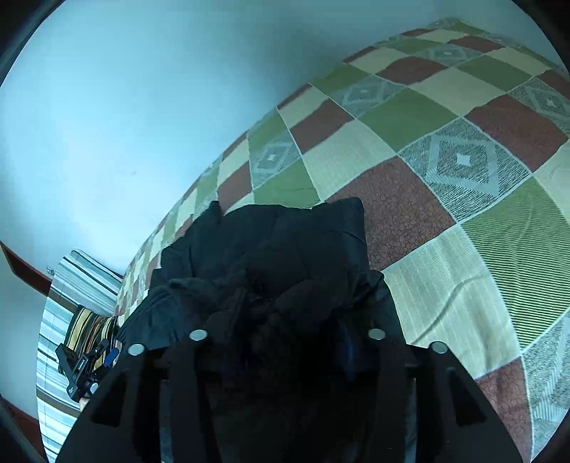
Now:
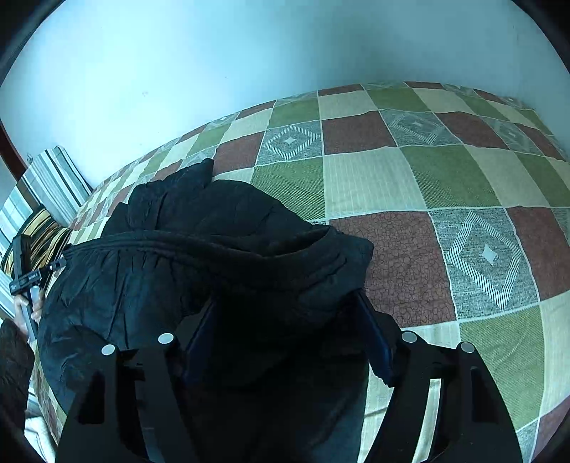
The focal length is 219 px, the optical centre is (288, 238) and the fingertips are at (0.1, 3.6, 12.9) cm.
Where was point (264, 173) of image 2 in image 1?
[262, 191]
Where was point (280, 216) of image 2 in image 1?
[284, 217]
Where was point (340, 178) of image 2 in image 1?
[320, 166]
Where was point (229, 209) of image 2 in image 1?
[244, 231]
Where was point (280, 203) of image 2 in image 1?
[282, 207]
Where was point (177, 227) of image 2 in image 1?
[209, 266]
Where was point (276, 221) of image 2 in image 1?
[281, 222]
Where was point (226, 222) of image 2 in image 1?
[244, 243]
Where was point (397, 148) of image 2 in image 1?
[355, 119]
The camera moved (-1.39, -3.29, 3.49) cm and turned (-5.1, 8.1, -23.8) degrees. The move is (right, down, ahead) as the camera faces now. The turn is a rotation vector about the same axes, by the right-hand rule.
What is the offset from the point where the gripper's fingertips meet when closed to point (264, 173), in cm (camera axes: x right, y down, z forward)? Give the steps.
Match in image 1: (262, 191)
Lens distortion: too large to triangulate
Depth by eye ≈ 28.4 cm
Right of the camera ≈ -3.1 cm
Down from the camera ≈ -8.7 cm
From the fingertips = (right, down, depth) − fingertips = (-3.1, -8.7, 28.4) − (0.1, 3.6, 12.9) = (-3.2, -12.3, 15.5) cm
Is that point where the fingertips would close? no
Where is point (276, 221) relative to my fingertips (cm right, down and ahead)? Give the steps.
Match in image 1: (281, 222)
Lens distortion: small
With the camera's turn undone = (281, 222) rotated by (5.1, -8.1, 23.8) degrees = (262, 194)
Parallax in y = 194 − 221 = -27 px
Pixels from centre = 194 − 238 = -44 px
Depth = (focal length × move down − pixels from centre × move ahead) ÷ parallax = (219 × (-3.29) − (-44) × 3.49) ÷ (-27) = (-720.51 − (-153.56)) ÷ (-27) = -566.95 ÷ (-27) = 21.0 cm
Right of the camera = (x − centre x) × depth ÷ focal length = (276 − 288) × 21.0 ÷ 219 = -1.2 cm
Down from the camera = (y − centre y) × depth ÷ focal length = (221 − 238) × 21.0 ÷ 219 = -1.6 cm
From the fingertips = (right, down, depth) − fingertips = (-1.2, -1.6, 21.0) − (0.1, 3.6, 12.9) = (-1.3, -5.2, 8.1) cm
Is that point where the fingertips would close? no
